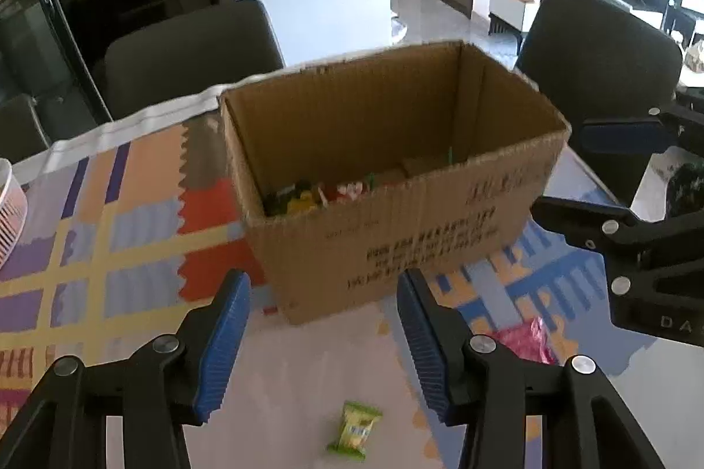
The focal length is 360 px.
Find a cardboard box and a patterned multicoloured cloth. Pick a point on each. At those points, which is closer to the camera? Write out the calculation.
Cardboard box: pixel (396, 109), depth ~ 33.3 cm
Patterned multicoloured cloth: pixel (132, 232), depth ~ 38.3 cm
Compare the depths: 33.3 < 38.3
Answer: cardboard box
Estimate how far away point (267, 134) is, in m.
0.312
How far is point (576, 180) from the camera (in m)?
0.352
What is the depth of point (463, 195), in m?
0.211
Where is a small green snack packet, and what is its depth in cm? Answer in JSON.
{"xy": [358, 418], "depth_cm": 21.9}
